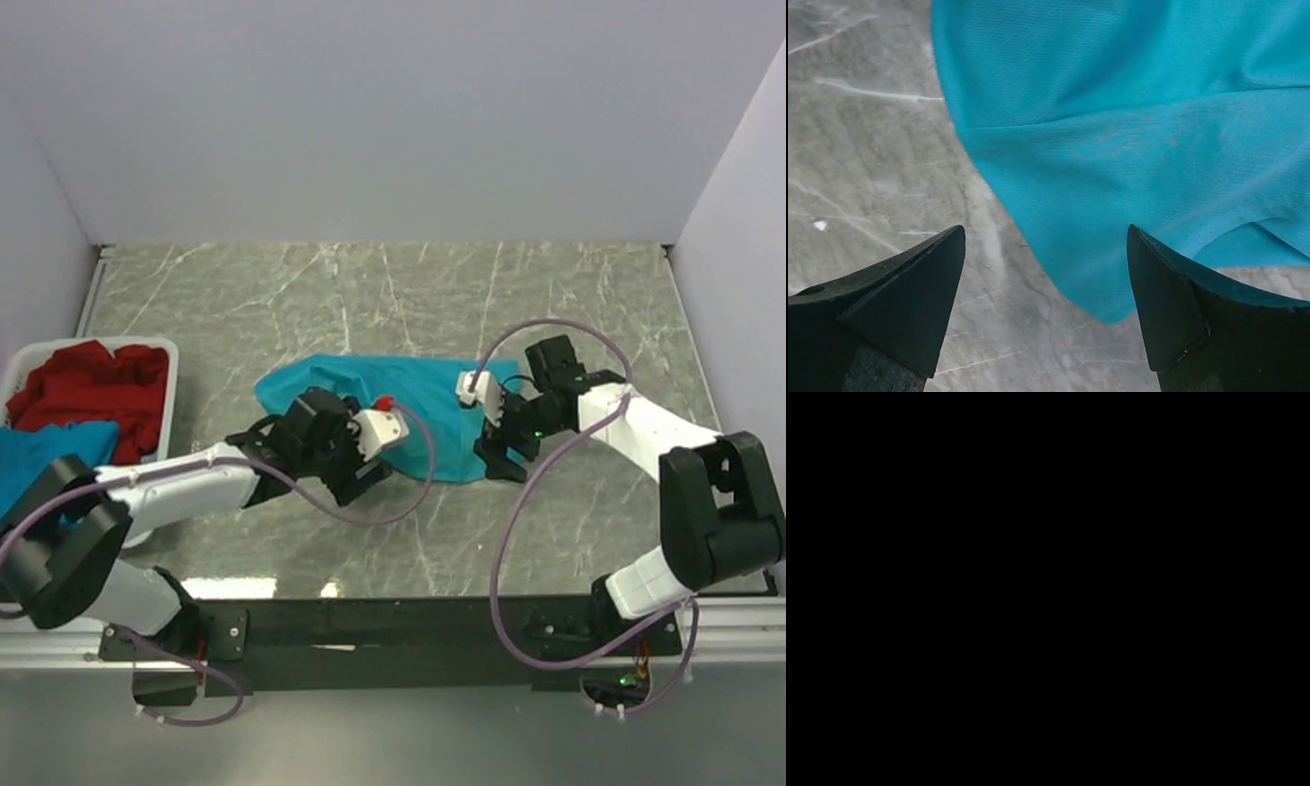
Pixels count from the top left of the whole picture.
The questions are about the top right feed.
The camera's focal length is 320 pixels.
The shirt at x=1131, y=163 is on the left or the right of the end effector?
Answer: Right
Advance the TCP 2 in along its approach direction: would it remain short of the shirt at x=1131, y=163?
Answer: No
